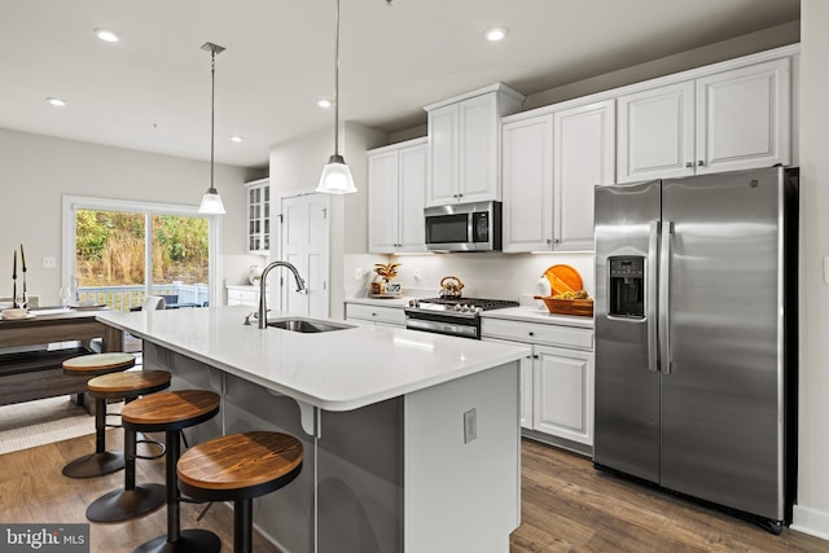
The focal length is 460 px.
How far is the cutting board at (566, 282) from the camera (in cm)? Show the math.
Edge pixels: (542, 275), (581, 275)
Physical size ≈ 29.5 cm
Size in pixels = 581 - 542 = 39 px
Distance = focal length * physical size / size in pixels = 460 * 29.5 / 39 = 347.9 cm
